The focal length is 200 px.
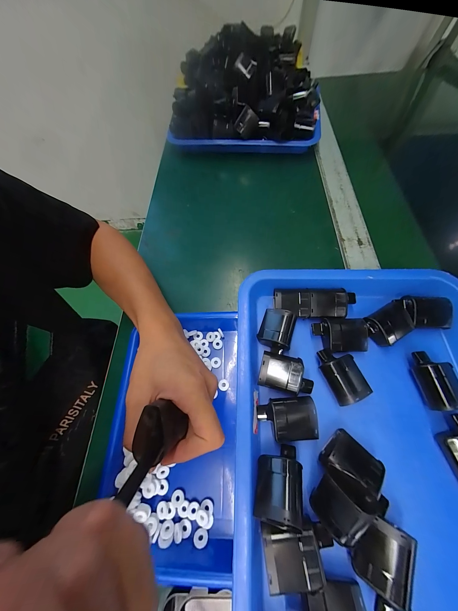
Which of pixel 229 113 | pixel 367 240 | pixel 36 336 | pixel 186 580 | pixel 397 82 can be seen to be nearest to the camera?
pixel 186 580

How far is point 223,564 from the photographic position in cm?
17.9

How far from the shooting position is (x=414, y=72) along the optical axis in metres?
0.711

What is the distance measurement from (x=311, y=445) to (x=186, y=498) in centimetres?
14.0

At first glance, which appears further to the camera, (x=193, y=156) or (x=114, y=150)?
(x=193, y=156)

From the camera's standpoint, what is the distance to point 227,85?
0.433 metres

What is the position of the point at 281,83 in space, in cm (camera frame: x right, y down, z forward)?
(12.3, -51.9, 47.6)

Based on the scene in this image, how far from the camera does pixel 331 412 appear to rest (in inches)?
8.34

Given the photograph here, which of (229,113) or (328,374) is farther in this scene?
(229,113)

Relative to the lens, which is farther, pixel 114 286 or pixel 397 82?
pixel 397 82

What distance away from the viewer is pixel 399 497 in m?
0.181

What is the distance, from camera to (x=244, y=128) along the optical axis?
43.6 cm

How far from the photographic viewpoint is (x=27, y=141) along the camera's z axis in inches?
11.11

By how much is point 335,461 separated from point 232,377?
0.416 feet

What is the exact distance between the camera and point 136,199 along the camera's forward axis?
0.334 metres

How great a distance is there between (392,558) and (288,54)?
3.010ft

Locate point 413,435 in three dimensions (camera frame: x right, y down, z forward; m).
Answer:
(0.179, 0.126, 0.198)

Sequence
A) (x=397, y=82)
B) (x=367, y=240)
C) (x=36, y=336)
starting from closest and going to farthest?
(x=36, y=336) < (x=367, y=240) < (x=397, y=82)

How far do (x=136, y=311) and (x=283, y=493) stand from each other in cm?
21.6

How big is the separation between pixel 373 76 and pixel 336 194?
71.9 cm

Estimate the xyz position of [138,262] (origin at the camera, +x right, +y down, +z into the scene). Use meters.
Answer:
(-0.125, -0.059, 0.281)

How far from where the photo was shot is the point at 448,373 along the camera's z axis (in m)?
0.210

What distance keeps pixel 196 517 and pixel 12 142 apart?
52.0cm
